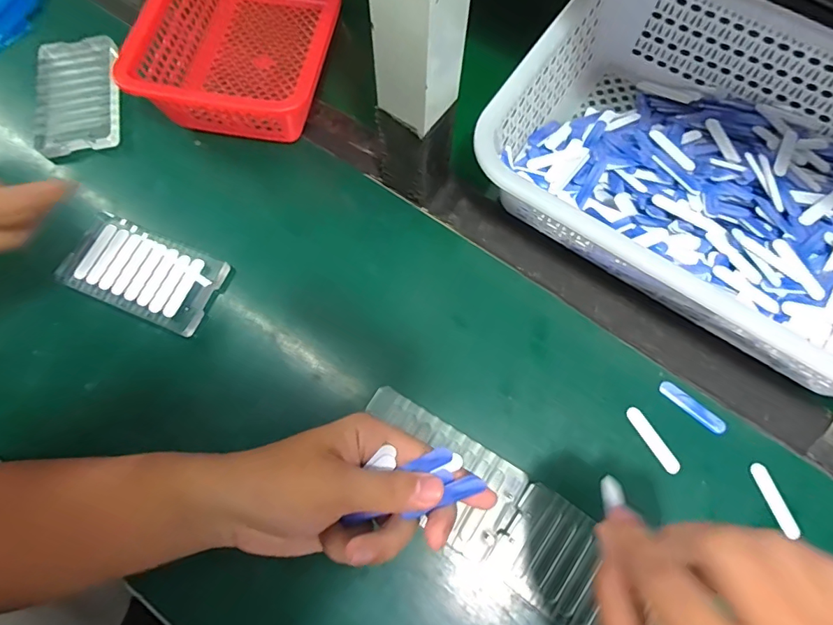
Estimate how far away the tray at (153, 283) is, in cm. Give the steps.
Edges: (79, 243), (212, 300)
Real size ≈ 11.7 cm
Size in pixels = √((212 - 79)² + (300 - 243)²) = 145 px
Focal length ≈ 470 px
Distance = focal length · real size / size in pixels = 470 · 11.7 / 145 = 37.9 cm
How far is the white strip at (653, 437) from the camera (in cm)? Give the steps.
Edges: (628, 408), (677, 473)
Real size ≈ 5.9 cm
Size in pixels = √((677 - 628)² + (473 - 408)²) = 81 px
Distance = focal length · real size / size in pixels = 470 · 5.9 / 81 = 34.2 cm
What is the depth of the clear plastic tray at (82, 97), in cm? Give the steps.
Edges: (77, 41), (77, 151)
Real size ≈ 10.2 cm
Size in pixels = 151 - 41 = 110 px
Distance = focal length · real size / size in pixels = 470 · 10.2 / 110 = 43.6 cm
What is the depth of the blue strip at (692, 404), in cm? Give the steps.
Edges: (660, 384), (725, 432)
Real size ≈ 6.0 cm
Size in pixels = √((725 - 660)² + (432 - 384)²) = 81 px
Distance = focal length · real size / size in pixels = 470 · 6.0 / 81 = 34.8 cm
